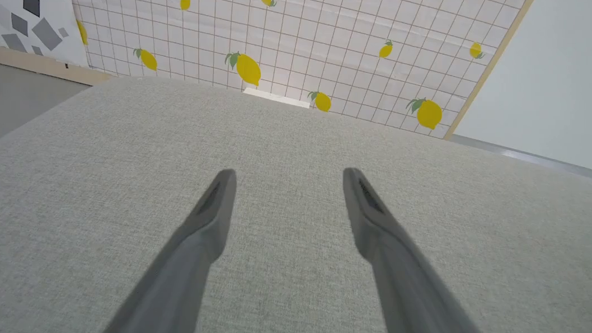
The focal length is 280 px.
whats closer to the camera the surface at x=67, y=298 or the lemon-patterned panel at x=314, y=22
The surface at x=67, y=298

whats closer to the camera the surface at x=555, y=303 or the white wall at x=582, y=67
The surface at x=555, y=303

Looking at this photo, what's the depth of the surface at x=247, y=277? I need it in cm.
16.7 centimeters

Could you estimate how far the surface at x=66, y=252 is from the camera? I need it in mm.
157 millimeters

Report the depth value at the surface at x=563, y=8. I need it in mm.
789 millimeters

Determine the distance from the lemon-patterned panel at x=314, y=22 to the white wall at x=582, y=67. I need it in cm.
90.7 centimeters

